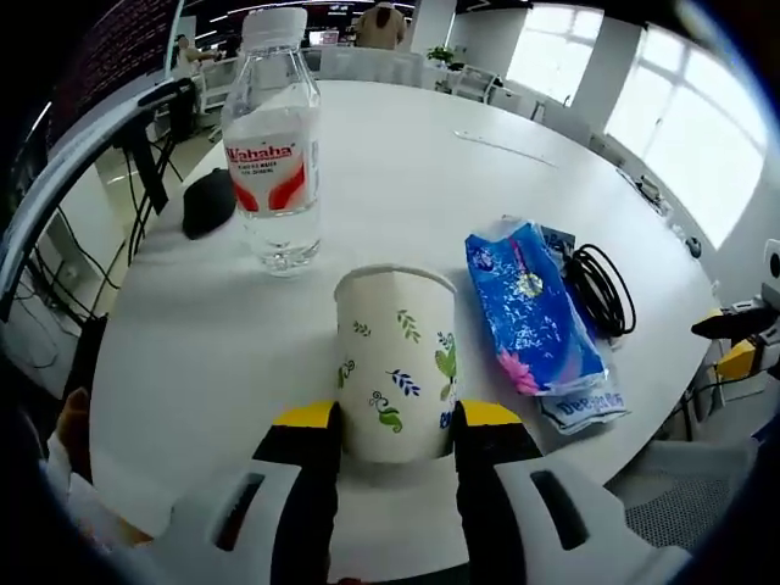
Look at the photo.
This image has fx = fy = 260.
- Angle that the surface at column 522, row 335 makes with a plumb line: 79°
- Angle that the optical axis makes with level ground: 54°
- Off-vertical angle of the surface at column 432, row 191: 90°
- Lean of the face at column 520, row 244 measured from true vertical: 30°
